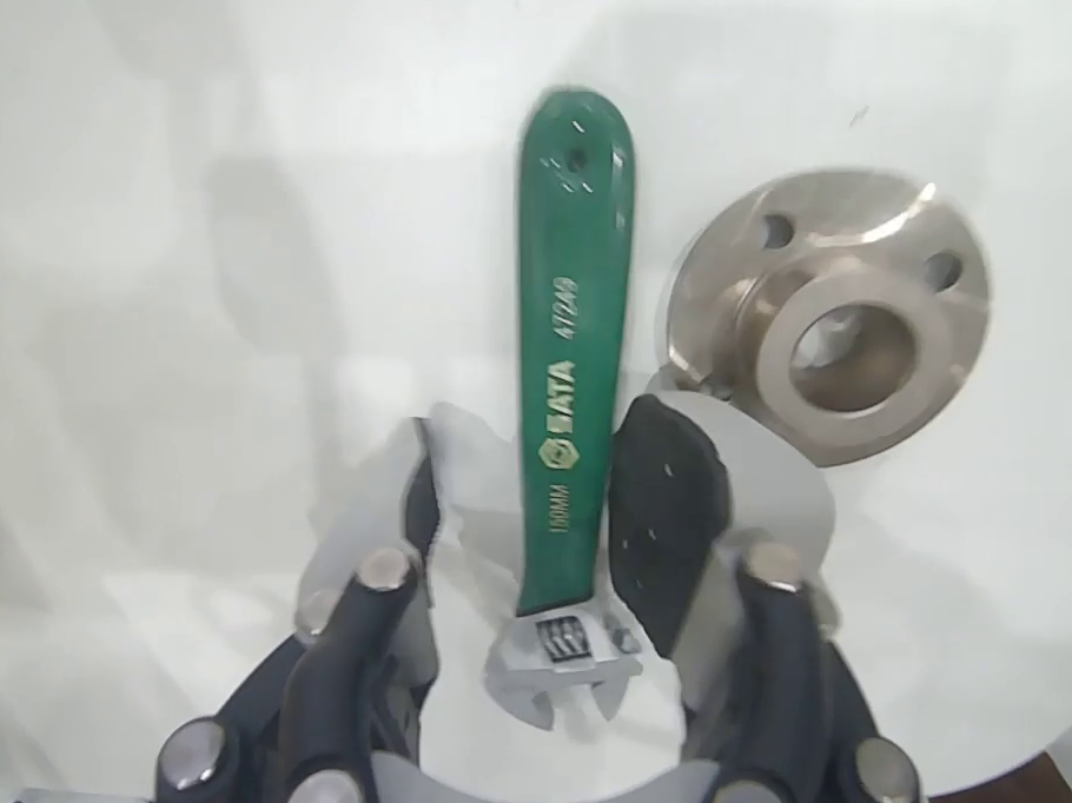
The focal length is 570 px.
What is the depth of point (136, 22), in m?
0.106
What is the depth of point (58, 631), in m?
0.196
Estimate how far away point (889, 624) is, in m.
0.137
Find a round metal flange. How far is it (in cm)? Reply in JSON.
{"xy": [832, 305], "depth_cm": 9.2}
